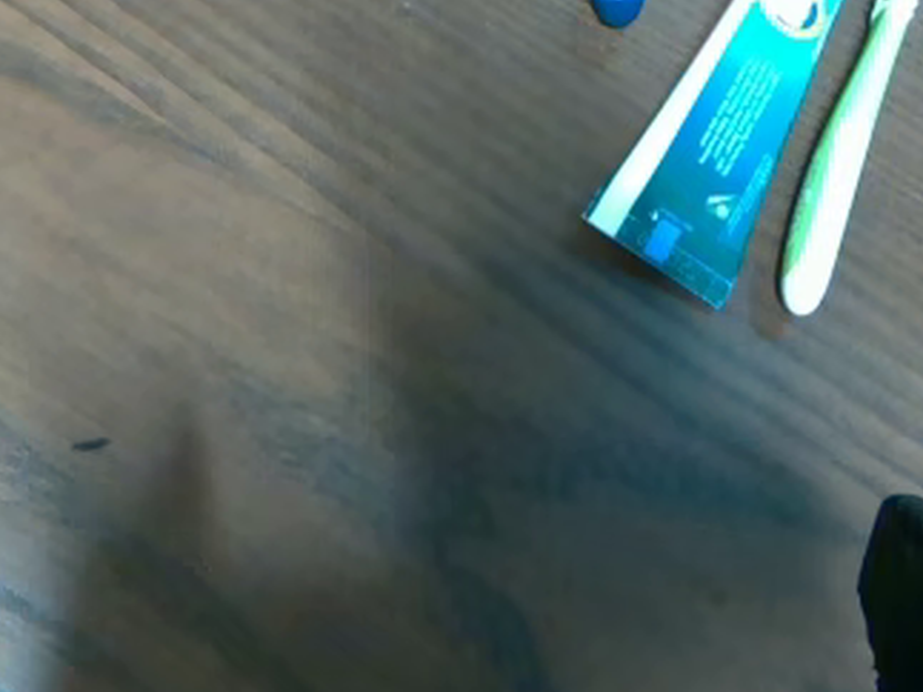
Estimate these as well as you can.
### Scanning the camera image from right to left, does the toothpaste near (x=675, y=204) show up earlier than the gripper?
yes

### Should the camera swing left or right to bring the toothpaste toward the centre of the view?
right

